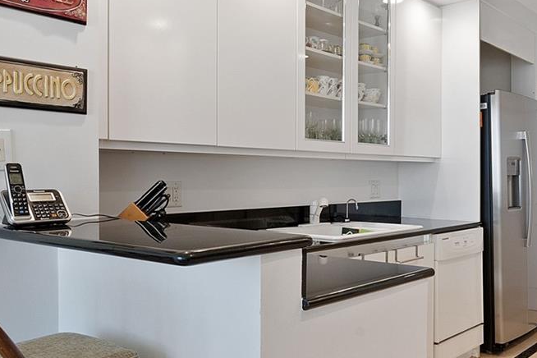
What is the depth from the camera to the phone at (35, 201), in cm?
172.0
